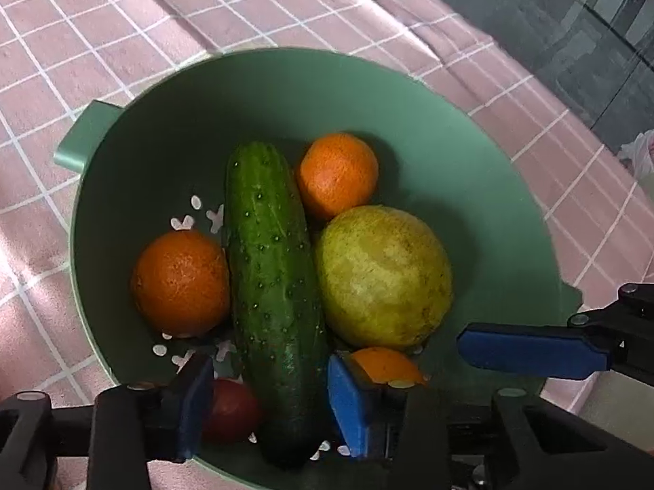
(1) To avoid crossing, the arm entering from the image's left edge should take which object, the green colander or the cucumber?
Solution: the green colander
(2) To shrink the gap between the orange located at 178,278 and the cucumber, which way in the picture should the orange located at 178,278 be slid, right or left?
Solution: right
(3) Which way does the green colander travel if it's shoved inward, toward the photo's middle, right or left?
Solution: right
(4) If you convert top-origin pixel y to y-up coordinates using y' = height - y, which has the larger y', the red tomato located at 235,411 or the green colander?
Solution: the green colander
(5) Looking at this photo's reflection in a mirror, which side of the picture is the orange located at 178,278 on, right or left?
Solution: right
